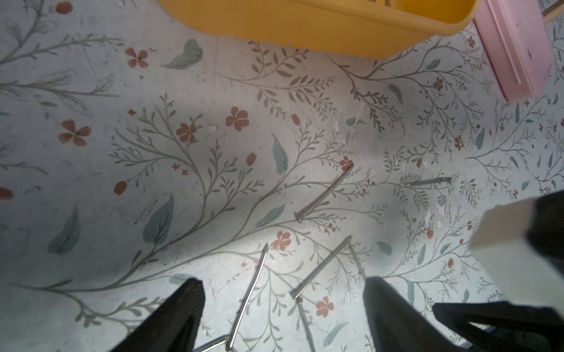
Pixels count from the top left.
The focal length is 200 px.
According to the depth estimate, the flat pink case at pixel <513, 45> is 0.246 meters from the camera.
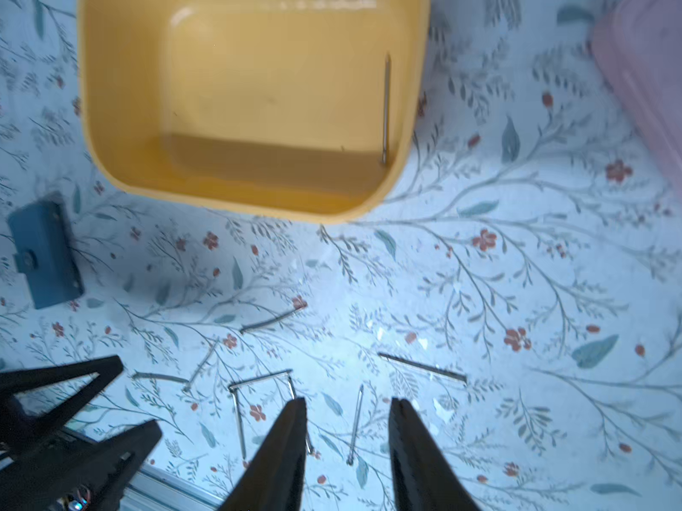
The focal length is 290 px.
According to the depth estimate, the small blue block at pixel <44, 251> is 0.326 meters from the camera.
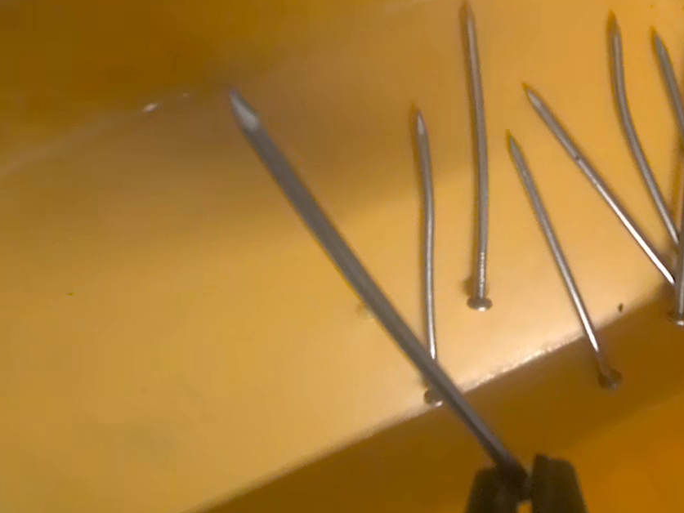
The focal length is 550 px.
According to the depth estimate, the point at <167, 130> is 0.146 meters from the camera.
